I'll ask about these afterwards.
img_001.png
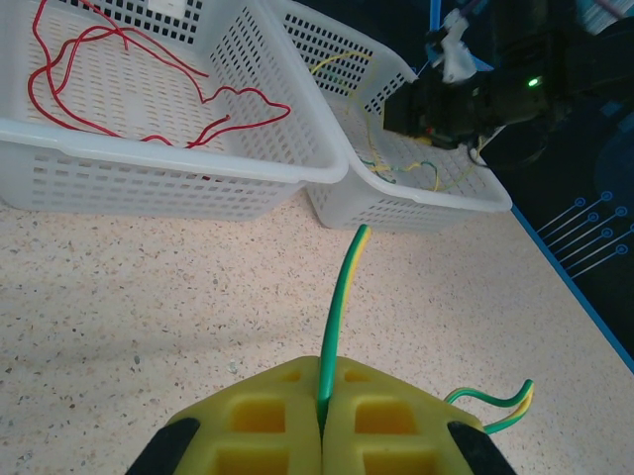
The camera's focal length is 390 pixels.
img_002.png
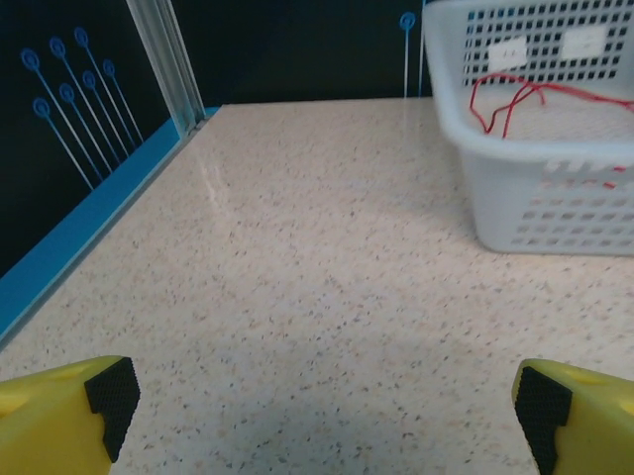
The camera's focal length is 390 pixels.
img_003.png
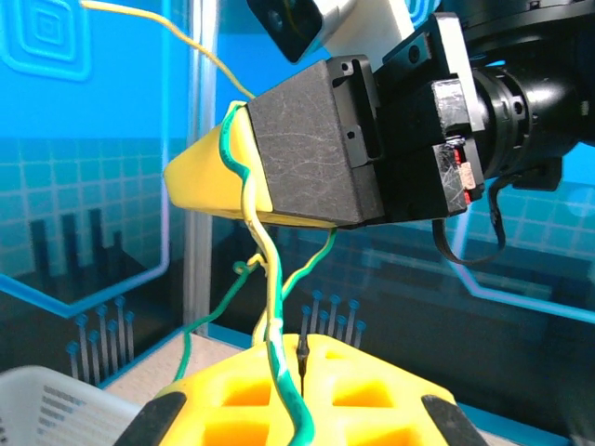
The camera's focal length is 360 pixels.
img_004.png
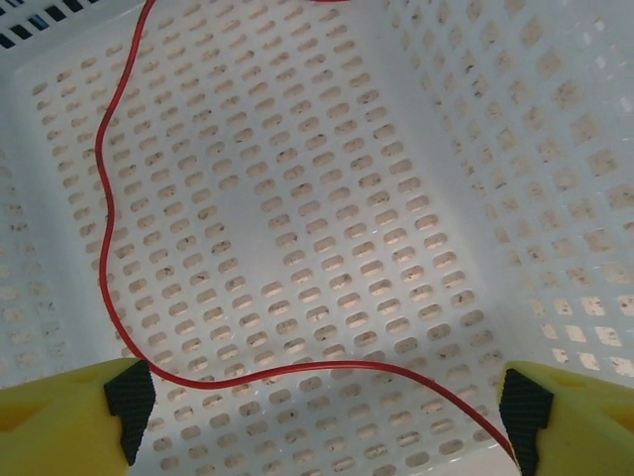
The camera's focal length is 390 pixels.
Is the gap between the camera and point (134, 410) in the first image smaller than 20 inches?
yes
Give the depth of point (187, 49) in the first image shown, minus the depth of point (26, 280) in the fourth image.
12.1 inches
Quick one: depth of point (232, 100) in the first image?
17.0 inches
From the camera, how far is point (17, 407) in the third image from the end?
2.8 inches
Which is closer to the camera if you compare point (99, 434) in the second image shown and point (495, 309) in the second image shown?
point (99, 434) in the second image shown
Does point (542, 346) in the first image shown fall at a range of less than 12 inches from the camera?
no
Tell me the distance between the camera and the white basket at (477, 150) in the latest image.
6.0 inches
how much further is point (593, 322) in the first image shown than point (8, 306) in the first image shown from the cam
16.2 inches
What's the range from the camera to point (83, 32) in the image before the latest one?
18.9 inches
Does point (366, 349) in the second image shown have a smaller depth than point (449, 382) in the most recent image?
no
